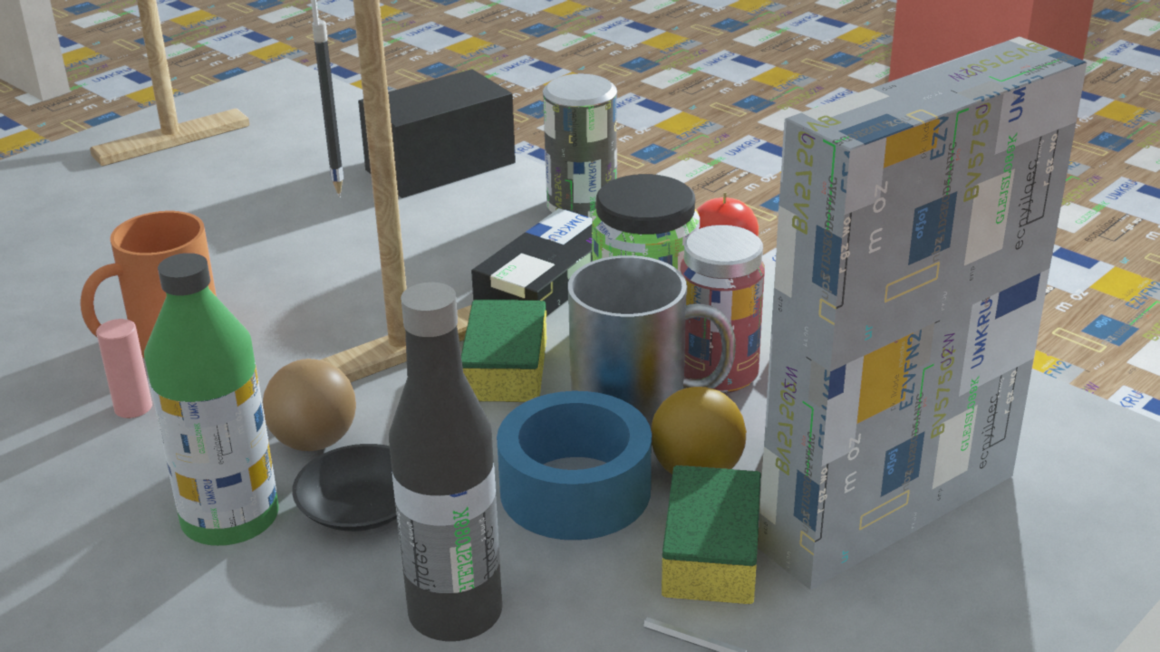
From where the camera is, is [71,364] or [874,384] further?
[71,364]

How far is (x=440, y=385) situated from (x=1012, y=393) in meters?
0.400

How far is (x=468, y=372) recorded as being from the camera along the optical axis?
1.102 metres

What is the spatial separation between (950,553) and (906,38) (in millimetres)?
2287

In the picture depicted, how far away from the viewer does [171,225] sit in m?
1.183

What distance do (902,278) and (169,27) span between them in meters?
3.130

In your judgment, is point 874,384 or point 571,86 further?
point 571,86

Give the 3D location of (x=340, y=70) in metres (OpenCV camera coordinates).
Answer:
(-0.554, -0.592, 3.399)

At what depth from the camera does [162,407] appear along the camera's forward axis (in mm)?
931

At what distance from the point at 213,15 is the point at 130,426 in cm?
281.1

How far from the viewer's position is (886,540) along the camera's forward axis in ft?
3.168

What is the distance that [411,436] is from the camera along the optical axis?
2.724 ft

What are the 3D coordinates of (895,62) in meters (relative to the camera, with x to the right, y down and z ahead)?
(0.671, -0.560, 3.122)

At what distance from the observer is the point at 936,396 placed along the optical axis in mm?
925

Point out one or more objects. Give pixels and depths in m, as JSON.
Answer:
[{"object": "box", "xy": [909, 299], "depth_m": 0.861}]

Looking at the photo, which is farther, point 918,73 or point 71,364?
point 71,364

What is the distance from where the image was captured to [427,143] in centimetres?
139.0

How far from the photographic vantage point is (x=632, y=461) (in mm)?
975
